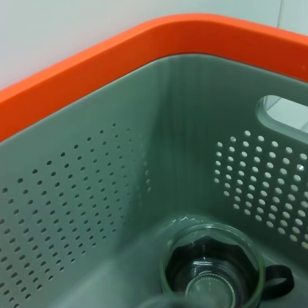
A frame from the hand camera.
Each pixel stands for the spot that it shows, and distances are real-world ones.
The segment joining pixel <274, 286> and pixel <232, 72> has a length of 0.166 m.
Between pixel <227, 241> and pixel <232, 72>, the more distant from the lens is pixel <227, 241>.
In this image, the depth of pixel <158, 76> is roughly 0.261 m.
As the crow flies, pixel <259, 220> to pixel <158, 76> is 0.146 m.
The distance between the camera and pixel <274, 286> comes out to 0.300 m.
The straight-line distance between pixel <234, 81> and pixel <227, 241> is 0.126 m.
Judging by eye, pixel <259, 220> is 0.318 m from the camera.
